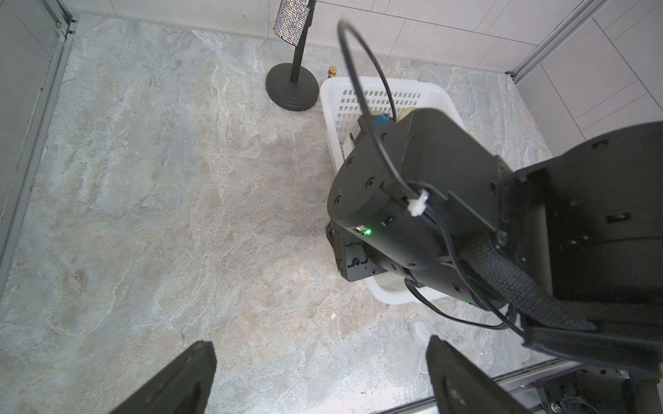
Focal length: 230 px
Query: What's the range from the camera to the point at [184, 359] (centimetres)? A rough figure will do.
Result: 8 centimeters
Query: Quick one: depth of the point at [75, 238] (centimetres)? A rough figure will do.
Result: 31 centimeters
Query: Tell me if the point at [303, 390] is beyond 24 centimeters from the camera. Return a boolean.
Result: true
Query: How far is the point at [296, 107] from me, looking through this camera (centimetres)? A rough figure will do.
Result: 46 centimeters
Query: What's the range from the camera to the point at [598, 96] (centimetres)? A rough figure will do.
Result: 61 centimeters
Query: Checking: how far is the point at [60, 25] from my camera right now (centimetres)? A rough figure will do.
Result: 40 centimeters
